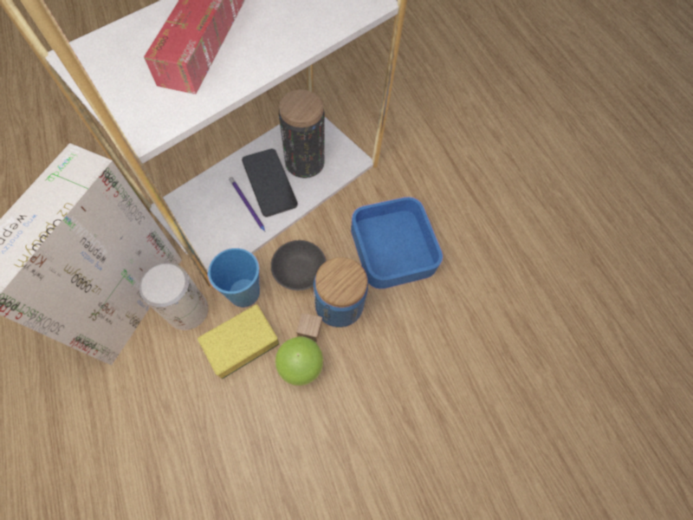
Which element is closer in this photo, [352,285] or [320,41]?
[320,41]

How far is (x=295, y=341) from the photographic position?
0.633 metres

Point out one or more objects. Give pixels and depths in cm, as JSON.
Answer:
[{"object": "tray", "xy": [395, 243], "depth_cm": 77.2}, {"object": "sponge", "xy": [238, 341], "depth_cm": 65.0}, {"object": "cup", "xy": [236, 276], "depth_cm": 71.2}, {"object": "pen", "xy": [247, 204], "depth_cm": 77.5}]

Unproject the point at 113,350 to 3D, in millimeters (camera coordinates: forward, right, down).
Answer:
(652, -352, 137)

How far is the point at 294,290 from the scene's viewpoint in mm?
728

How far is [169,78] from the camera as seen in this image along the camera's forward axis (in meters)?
0.456

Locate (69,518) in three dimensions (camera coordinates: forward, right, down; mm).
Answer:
(576, -370, 345)

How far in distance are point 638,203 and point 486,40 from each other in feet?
1.655

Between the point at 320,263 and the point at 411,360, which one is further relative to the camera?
the point at 320,263

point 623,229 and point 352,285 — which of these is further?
point 623,229

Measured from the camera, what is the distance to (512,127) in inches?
35.62

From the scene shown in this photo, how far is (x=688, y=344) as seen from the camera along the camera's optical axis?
28.36 inches

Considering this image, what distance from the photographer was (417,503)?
603 mm

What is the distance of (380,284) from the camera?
0.718 metres

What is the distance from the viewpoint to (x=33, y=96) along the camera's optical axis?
880 mm

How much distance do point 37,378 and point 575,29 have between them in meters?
1.320

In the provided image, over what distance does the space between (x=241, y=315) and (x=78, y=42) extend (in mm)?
404

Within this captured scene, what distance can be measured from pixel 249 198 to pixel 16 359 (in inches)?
17.36
